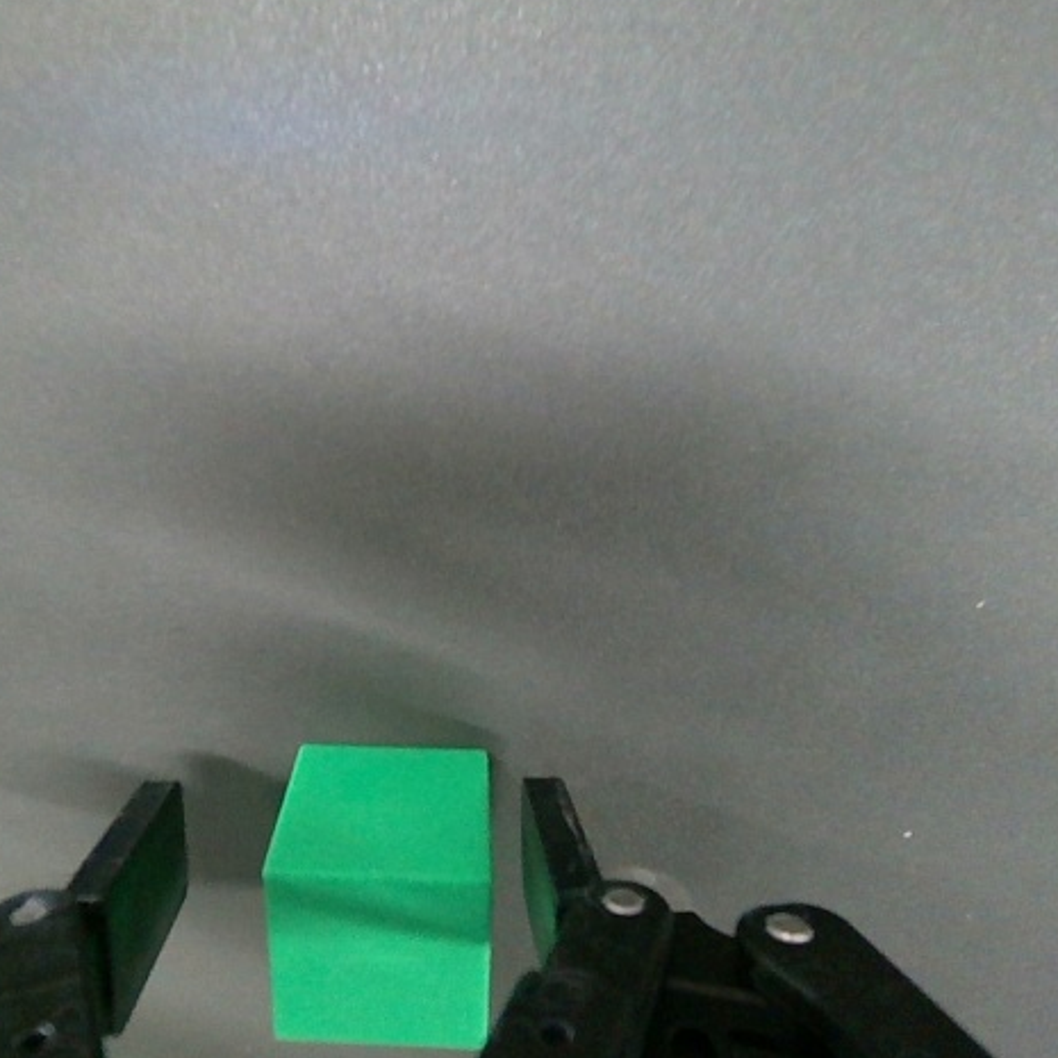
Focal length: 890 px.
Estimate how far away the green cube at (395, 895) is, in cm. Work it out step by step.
True size ≈ 3.4 cm
Endpoints: (264, 893), (492, 898)
Size in pixels = √((492 - 264)² + (898 - 893)²) = 228 px
Distance = focal length · true size / size in pixels = 890 · 3.4 / 228 = 13.3 cm
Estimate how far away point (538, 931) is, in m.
0.136
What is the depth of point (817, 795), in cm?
15.3
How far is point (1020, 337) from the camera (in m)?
0.128
